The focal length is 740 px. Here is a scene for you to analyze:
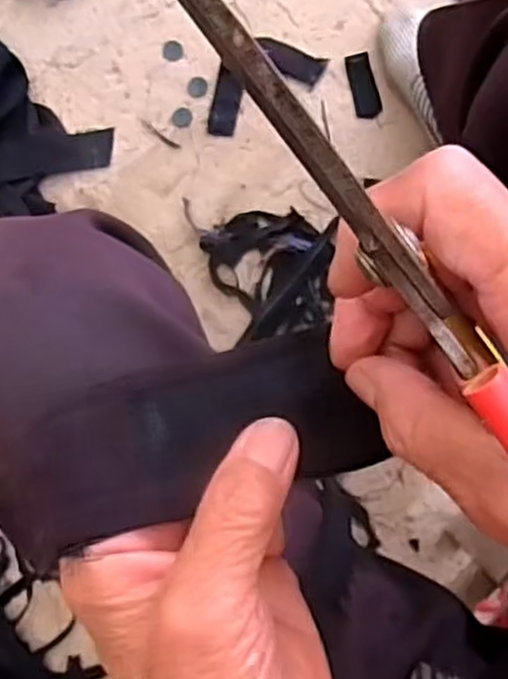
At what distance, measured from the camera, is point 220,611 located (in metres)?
0.196

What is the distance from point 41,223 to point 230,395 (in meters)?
0.143

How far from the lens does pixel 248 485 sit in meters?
0.209

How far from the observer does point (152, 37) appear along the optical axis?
0.773 metres

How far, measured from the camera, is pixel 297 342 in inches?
8.79

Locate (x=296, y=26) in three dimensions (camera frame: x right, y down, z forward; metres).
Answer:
(0.045, -0.329, 0.761)

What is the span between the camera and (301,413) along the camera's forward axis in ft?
0.730

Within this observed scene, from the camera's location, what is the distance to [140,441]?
0.733 ft

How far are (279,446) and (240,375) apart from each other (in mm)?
24

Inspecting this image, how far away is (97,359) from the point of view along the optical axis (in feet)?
0.966

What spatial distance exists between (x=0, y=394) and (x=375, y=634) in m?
0.204

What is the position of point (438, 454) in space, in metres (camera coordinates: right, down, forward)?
(0.045, 0.028, 0.185)

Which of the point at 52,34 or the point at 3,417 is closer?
the point at 3,417

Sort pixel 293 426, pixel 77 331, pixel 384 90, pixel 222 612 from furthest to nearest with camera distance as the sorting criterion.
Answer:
pixel 384 90
pixel 77 331
pixel 293 426
pixel 222 612

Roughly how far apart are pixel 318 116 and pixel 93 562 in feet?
2.061

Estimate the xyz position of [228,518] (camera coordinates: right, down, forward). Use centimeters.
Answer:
(-0.7, 4.9, 20.4)

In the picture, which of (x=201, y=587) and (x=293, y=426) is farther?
(x=293, y=426)

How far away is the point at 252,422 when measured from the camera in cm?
22.3

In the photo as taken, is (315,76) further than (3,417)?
Yes

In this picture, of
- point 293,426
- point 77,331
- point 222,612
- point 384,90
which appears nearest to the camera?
point 222,612

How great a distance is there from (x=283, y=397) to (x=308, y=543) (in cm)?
15.5

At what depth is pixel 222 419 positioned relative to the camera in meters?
0.223

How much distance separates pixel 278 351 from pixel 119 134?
23.94 inches
